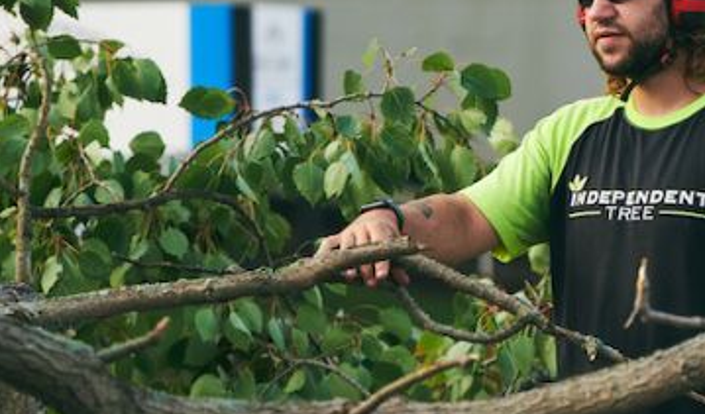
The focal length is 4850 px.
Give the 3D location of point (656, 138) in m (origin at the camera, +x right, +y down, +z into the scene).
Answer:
(0.46, -0.10, 7.37)

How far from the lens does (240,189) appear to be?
26.9ft

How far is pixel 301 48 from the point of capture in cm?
1776

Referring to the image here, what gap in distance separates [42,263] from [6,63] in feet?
1.37

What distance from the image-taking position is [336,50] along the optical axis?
24.3 meters

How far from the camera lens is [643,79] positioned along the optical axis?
24.5 ft

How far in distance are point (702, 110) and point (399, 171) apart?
1109 mm

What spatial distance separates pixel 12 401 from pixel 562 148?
1.53m

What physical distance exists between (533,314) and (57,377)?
133cm

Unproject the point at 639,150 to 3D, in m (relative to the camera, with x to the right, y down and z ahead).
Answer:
(0.44, -0.09, 7.39)

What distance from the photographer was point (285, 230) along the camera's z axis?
8.57m

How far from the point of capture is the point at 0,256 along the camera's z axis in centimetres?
819

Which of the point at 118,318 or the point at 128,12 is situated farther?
the point at 128,12

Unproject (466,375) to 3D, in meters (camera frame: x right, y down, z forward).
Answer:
(0.20, 0.30, 8.64)

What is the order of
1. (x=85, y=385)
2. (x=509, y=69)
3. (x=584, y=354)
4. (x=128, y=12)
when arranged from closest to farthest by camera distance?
(x=85, y=385), (x=584, y=354), (x=128, y=12), (x=509, y=69)

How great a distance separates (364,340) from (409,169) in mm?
310

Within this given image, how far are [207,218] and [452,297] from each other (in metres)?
0.47

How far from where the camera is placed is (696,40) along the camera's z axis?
7.36 metres

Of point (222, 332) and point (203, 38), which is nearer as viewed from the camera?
point (222, 332)

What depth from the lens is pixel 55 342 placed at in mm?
5685

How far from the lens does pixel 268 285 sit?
22.0 ft

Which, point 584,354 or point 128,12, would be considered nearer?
point 584,354

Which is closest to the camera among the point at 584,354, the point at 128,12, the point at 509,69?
the point at 584,354
